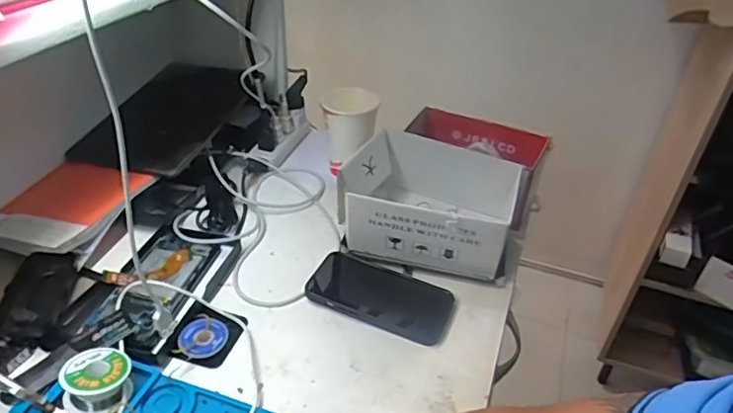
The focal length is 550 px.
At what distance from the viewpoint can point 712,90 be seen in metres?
0.972

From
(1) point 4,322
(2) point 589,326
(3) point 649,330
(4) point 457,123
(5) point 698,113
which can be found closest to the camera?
(1) point 4,322

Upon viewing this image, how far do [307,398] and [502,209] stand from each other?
0.324m

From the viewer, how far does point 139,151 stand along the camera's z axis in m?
0.700

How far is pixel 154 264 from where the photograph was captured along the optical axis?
0.607m

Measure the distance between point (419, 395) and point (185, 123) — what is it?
19.36 inches

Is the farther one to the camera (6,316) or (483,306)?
(483,306)

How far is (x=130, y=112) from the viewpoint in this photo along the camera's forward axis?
76.1 cm

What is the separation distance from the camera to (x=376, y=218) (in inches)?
23.63

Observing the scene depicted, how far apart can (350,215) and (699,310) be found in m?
0.942

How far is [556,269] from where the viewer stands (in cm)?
172.1

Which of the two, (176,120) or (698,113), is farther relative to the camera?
(698,113)

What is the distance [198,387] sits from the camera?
1.609 ft

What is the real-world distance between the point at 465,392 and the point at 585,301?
1217 mm

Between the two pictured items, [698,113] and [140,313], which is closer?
[140,313]

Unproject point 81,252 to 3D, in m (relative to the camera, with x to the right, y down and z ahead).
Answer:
(-0.307, 0.050, 0.593)

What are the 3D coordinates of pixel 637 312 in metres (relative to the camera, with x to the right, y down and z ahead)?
(0.620, 0.243, 1.256)

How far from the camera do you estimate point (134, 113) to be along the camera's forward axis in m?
0.757

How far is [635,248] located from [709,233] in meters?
0.199

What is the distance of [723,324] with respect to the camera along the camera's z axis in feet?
3.817

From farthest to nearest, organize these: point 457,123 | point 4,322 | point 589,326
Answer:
point 589,326 → point 457,123 → point 4,322

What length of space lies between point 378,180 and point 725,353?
0.999 meters

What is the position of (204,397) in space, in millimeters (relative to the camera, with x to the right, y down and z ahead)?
(-142, 168, 483)
